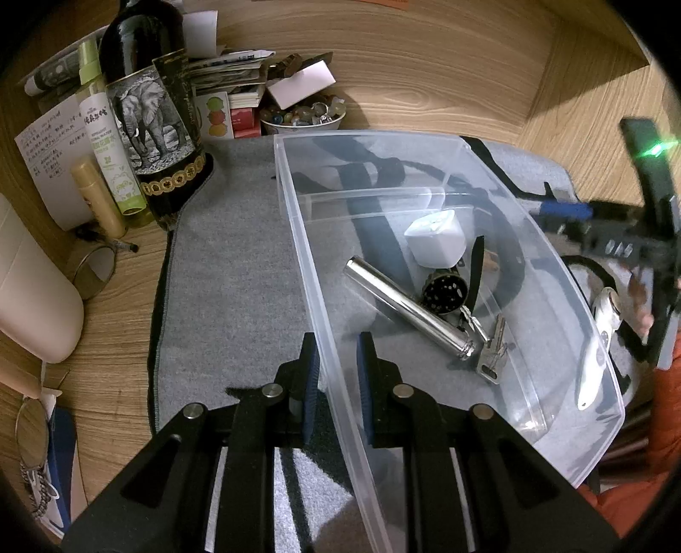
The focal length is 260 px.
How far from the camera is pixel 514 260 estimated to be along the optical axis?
0.545 ft

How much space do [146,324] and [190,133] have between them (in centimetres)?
15.8

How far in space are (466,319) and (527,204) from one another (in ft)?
0.802

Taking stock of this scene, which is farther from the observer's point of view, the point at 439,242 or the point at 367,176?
the point at 367,176

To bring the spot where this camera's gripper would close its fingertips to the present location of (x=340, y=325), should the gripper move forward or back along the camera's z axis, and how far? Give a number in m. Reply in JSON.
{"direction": "forward", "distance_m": 0.040}

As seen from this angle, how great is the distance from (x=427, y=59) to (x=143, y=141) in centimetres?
39.4

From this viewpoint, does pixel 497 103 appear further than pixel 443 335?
Yes

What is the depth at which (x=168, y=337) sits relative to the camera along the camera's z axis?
153 millimetres

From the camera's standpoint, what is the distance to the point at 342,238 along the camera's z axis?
21.2 centimetres

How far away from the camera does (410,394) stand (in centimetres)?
7.5

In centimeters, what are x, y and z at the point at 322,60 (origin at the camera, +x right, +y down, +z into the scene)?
(-2.2, -24.7, 22.4)

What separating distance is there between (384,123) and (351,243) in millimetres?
284

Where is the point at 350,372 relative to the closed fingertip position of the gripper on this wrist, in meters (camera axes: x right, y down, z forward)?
(0.006, 0.025, 0.024)

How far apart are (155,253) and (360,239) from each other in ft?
0.634

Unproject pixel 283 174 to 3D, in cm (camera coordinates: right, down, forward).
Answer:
(-3.3, -5.7, 13.7)

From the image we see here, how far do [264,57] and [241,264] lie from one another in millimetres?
206

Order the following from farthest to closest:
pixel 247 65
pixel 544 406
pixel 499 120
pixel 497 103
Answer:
1. pixel 499 120
2. pixel 497 103
3. pixel 247 65
4. pixel 544 406

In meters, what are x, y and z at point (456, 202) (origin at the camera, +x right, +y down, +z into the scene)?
(0.108, -0.069, 0.223)

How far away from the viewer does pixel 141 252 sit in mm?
202

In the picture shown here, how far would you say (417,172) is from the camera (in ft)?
0.703

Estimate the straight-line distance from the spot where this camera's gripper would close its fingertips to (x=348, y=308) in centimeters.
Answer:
4.9

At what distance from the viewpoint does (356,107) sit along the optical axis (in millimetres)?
341

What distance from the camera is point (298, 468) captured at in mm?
117

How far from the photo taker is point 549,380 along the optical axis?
0.503 feet

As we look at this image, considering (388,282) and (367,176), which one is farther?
(367,176)

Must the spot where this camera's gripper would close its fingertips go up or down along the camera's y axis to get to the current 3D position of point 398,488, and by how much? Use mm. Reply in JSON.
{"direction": "down", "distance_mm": 91}

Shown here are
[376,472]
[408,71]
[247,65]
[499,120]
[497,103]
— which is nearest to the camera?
[376,472]
